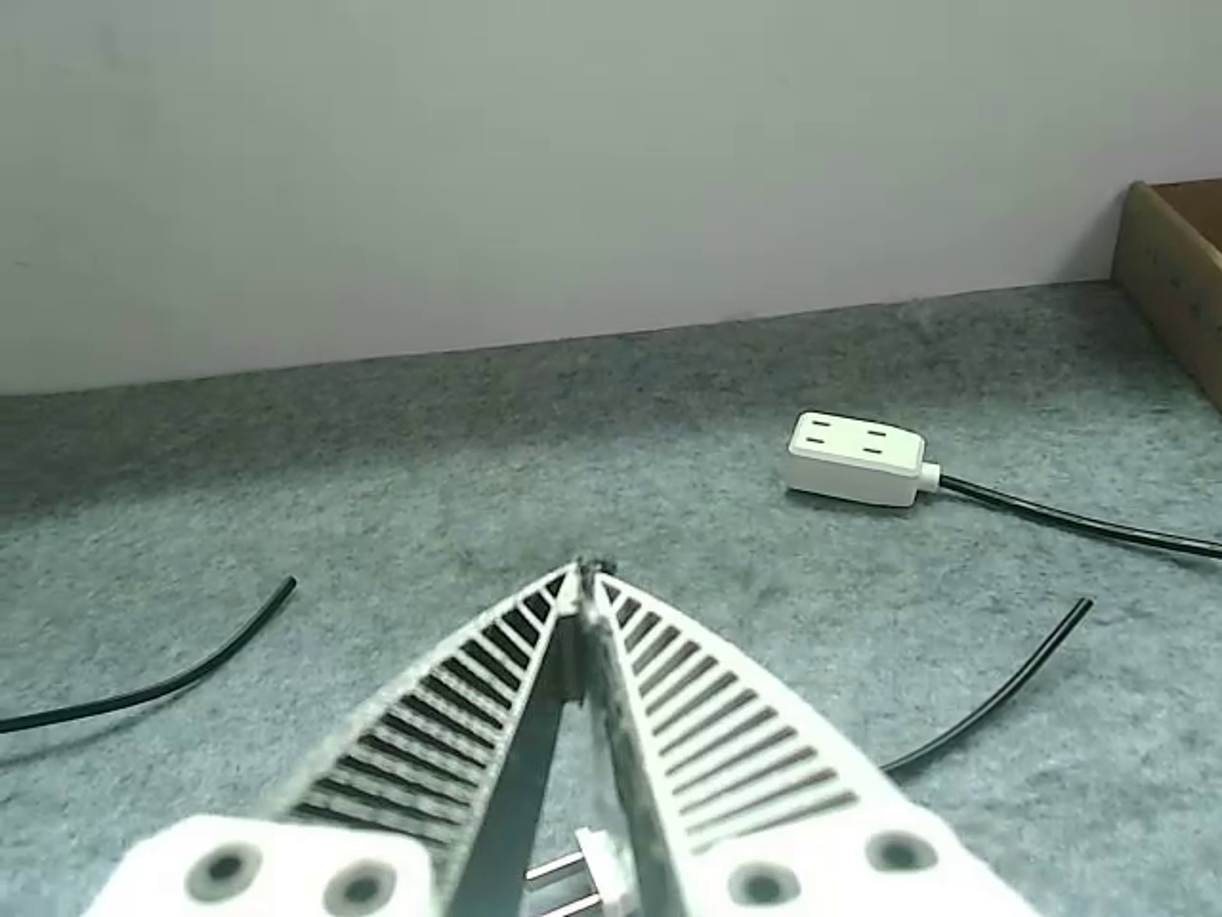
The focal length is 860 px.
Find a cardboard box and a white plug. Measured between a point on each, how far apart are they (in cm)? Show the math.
Cardboard box: pixel (1169, 247), depth: about 38.5 cm
White plug: pixel (837, 457), depth: about 32.5 cm
Offset in the image plane: about 18.9 cm
Depth offset = 38.5 - 32.5 = 6.0 cm
Distance = sqrt(offset in the image plane^2 + depth offset^2) = sqrt(18.9^2 + 6.0^2) = 19.8 cm
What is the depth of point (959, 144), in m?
0.414
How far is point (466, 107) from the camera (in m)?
0.407
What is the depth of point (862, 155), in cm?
41.7
